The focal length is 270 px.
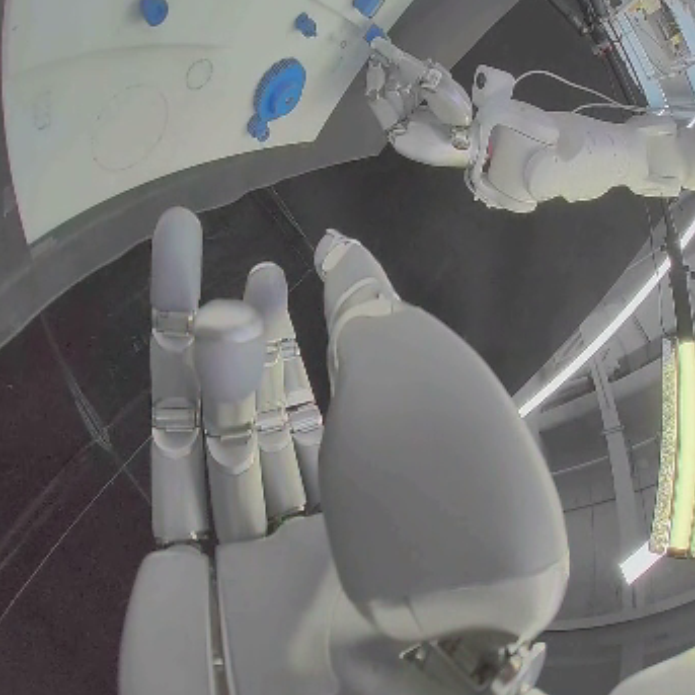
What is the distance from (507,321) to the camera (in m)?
1.100

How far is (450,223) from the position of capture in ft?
3.242

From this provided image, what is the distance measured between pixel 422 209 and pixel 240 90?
899 mm

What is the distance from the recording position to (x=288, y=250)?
1076 millimetres

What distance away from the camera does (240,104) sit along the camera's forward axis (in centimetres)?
22.1

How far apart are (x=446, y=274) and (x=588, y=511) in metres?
2.488

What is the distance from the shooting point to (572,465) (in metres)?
2.002

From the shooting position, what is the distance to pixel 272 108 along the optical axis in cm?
24.0

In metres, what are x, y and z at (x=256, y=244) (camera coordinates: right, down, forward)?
(-0.347, -0.313, 0.978)

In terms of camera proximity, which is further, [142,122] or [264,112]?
[264,112]

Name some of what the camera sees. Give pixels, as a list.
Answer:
- board (106, 65)

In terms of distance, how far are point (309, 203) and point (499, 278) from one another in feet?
2.767

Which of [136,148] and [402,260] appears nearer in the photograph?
[136,148]

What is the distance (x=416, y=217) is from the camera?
1001mm

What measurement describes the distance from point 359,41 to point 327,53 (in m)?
0.054

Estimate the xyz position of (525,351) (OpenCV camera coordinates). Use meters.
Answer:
(0.848, 0.015, 1.133)

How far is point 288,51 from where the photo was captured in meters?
0.206

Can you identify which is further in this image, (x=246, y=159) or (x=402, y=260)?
(x=402, y=260)
